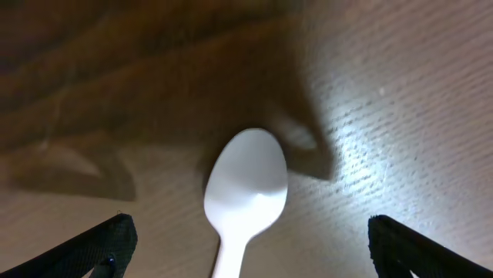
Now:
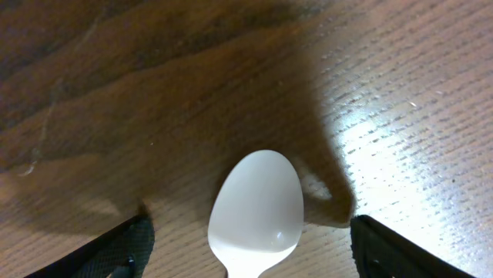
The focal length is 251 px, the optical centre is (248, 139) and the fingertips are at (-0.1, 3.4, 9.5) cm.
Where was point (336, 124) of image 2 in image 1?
[317, 107]
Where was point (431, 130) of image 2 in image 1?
[397, 114]
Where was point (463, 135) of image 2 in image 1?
[423, 119]
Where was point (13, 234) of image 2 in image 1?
[22, 196]
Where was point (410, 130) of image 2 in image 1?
[379, 113]
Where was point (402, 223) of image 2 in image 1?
[373, 196]
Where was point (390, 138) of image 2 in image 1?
[362, 121]
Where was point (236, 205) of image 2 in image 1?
[230, 176]
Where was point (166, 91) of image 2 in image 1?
[169, 76]
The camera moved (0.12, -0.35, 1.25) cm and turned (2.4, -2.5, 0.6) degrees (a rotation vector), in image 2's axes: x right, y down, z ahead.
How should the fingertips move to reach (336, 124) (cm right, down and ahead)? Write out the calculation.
Match in image 1: (317, 107)
Lens distortion: small
Corrected for the turn = (317, 107) rotated by (-2.4, 2.5, -0.6) degrees = (328, 117)
Shift in x = 328 - 336 = -8 px, too small to triangulate
Depth ≈ 8.2 cm
Right of the camera = (x - centre x) × depth / focal length = (336 - 248) × 8.2 / 251 = 2.9 cm
Down from the camera = (y - centre y) × depth / focal length = (124 - 139) × 8.2 / 251 = -0.5 cm
From the fingertips = (right, down, depth) - fingertips = (2.9, -0.5, 8.2) - (-0.1, 3.4, 9.5) = (3.0, -3.9, -1.3) cm
Between the fingers? no
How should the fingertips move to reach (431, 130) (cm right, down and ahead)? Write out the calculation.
Match in image 1: (397, 114)
Lens distortion: small
Corrected for the turn = (397, 114) rotated by (-2.4, 2.5, -0.6) degrees = (411, 122)
Shift in x = 411 - 431 = -20 px
Pixels from centre = 411 - 248 = 163 px
Depth = (focal length × move right - pixels from centre × move ahead) / shift = (251 × 0.12 - 163 × 1.25) / (-20) = (30.12 - 203.75) / (-20) = -173.63 / (-20) = 8.7 cm
Right of the camera = (x - centre x) × depth / focal length = (431 - 248) × 8.7 / 251 = 6.3 cm
Down from the camera = (y - centre y) × depth / focal length = (130 - 139) × 8.7 / 251 = -0.3 cm
From the fingertips = (right, down, depth) - fingertips = (6.3, -0.3, 8.7) - (-0.1, 3.4, 9.5) = (6.4, -3.7, -0.8) cm
Between the fingers? no
